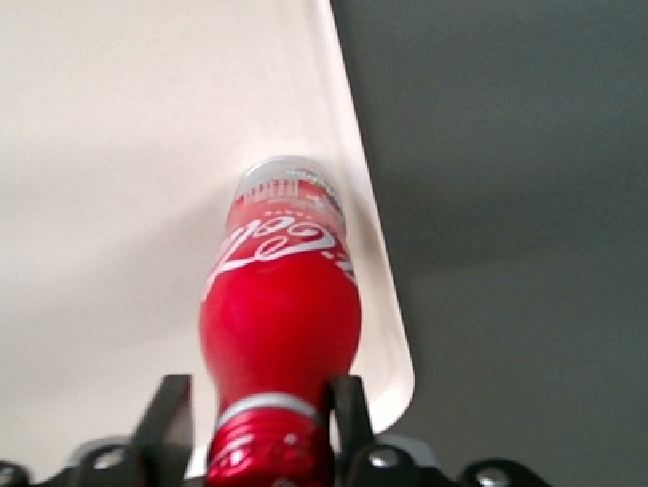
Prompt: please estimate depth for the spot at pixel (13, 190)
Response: It's about 0.282 meters away.

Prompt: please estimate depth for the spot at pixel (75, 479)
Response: It's about 0.104 meters away.

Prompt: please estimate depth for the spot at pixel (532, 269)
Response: It's about 0.321 meters away.

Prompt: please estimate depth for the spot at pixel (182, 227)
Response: It's about 0.296 meters away.

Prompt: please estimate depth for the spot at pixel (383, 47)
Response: It's about 0.276 meters away.

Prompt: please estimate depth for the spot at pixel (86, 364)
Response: It's about 0.317 meters away.

